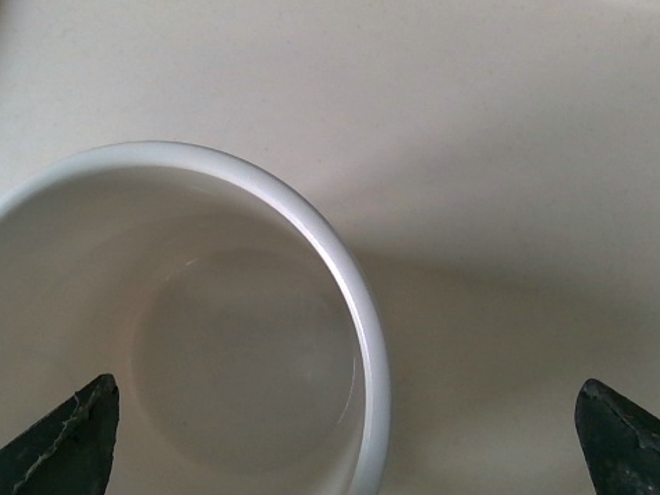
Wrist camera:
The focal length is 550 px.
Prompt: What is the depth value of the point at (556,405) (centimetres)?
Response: 18 centimetres

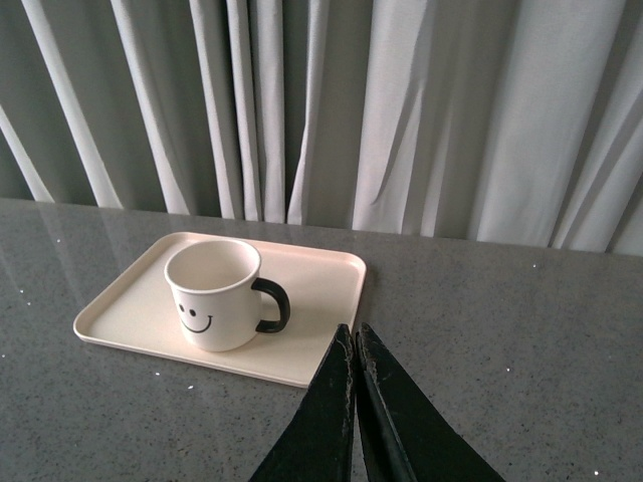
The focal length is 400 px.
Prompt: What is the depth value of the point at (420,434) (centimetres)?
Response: 6 centimetres

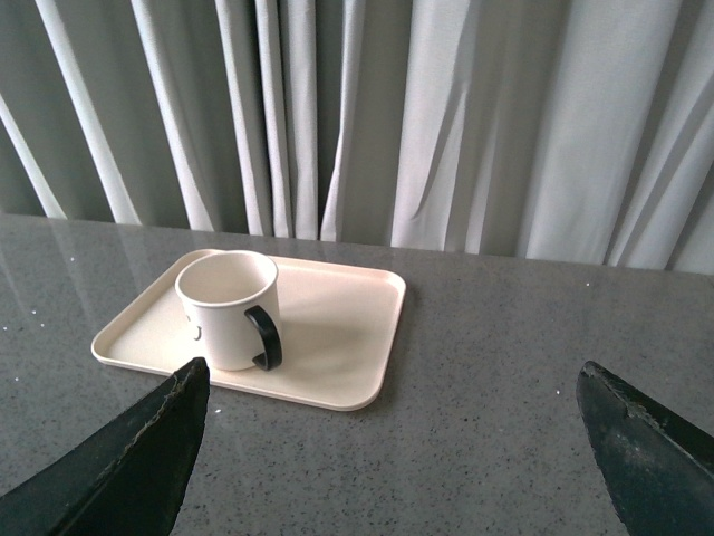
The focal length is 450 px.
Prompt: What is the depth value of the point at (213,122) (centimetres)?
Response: 63 centimetres

